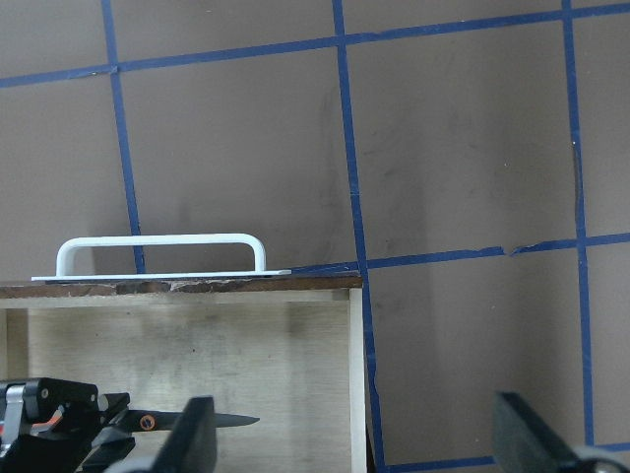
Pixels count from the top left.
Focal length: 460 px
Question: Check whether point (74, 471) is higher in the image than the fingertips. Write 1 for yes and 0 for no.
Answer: 0.

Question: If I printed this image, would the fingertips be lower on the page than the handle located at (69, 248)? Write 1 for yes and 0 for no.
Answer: 1.

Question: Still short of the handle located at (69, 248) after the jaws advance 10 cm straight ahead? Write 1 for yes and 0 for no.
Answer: 1

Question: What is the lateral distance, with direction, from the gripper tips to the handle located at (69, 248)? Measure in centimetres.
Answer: 21.3 cm left.

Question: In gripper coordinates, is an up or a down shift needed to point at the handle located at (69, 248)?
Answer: Up.

